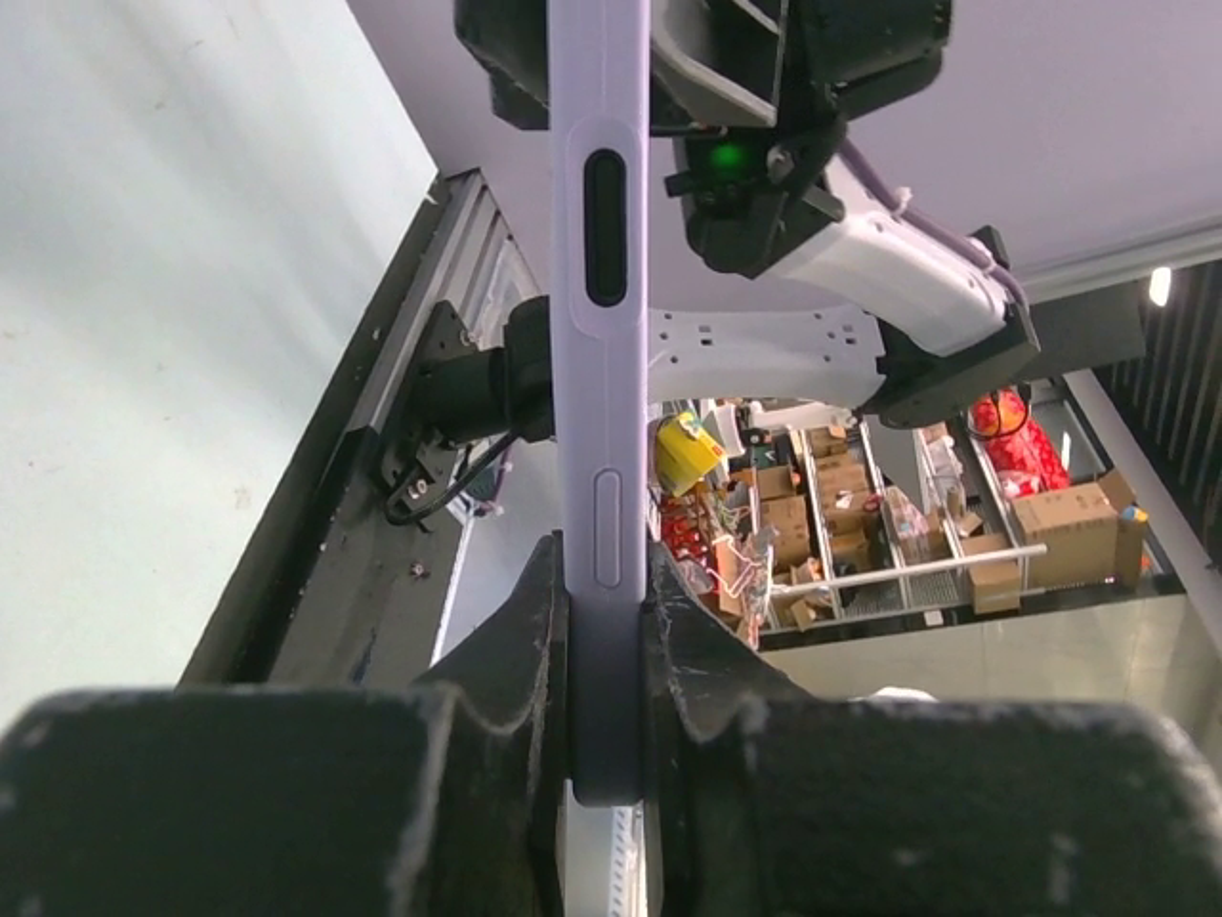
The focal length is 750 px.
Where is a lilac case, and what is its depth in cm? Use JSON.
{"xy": [596, 37], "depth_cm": 9.2}
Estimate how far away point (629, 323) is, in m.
0.102
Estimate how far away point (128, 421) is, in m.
0.324
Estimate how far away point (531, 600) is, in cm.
10.7
